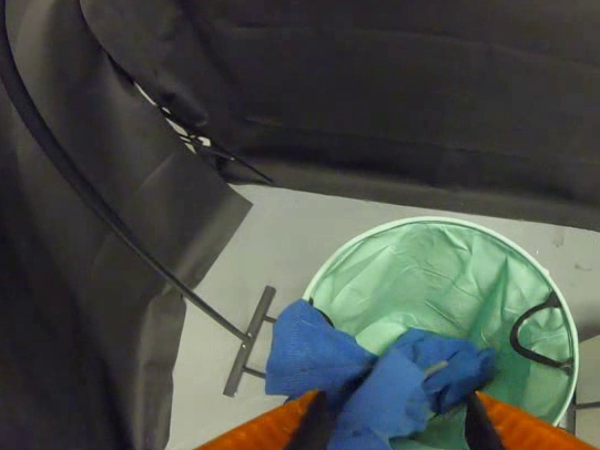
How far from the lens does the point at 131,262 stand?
83.9 centimetres

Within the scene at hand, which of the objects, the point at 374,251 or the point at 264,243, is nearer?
the point at 374,251

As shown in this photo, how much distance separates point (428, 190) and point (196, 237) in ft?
2.150

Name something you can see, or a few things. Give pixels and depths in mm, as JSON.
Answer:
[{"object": "green laundry hamper", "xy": [473, 249], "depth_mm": 452}, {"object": "floor", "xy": [273, 244], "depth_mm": 977}]

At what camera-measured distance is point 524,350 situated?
14.71 inches

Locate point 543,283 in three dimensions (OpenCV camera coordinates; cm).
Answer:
(31.5, 8.6, 37.7)

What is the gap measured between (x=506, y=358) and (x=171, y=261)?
82.1 centimetres

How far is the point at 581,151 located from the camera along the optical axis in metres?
0.662

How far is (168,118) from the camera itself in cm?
84.3

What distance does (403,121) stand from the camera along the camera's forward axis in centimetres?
75.6

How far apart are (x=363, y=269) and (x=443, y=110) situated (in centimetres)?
47.2

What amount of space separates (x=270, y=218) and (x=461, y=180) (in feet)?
1.810

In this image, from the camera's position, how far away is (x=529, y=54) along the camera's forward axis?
519mm

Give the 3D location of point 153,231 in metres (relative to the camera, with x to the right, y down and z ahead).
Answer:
(-0.380, 0.011, 0.856)

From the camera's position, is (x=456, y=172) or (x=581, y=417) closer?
(x=581, y=417)

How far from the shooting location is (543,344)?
1.169ft

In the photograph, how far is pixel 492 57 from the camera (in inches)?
21.76
